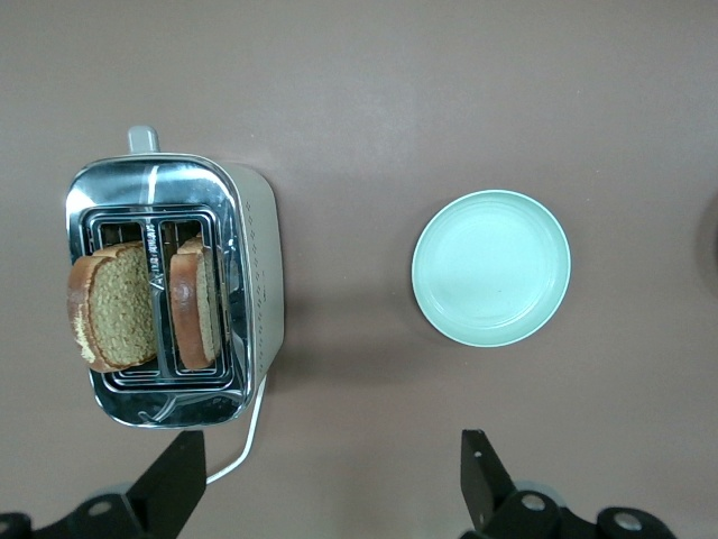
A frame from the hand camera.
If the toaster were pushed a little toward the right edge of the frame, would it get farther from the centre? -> No.
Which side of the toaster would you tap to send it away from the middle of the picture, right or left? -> Right.
